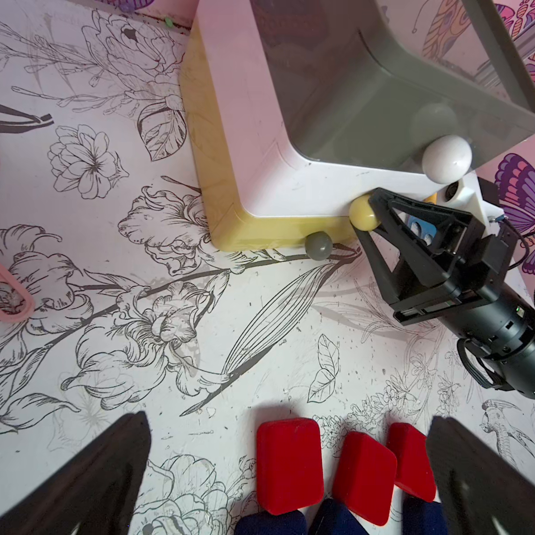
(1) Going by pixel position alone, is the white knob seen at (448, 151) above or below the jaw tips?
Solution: above
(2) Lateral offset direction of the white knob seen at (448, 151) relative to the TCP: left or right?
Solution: right
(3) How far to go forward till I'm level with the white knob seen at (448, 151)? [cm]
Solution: 13.5
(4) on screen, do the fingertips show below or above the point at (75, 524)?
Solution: above
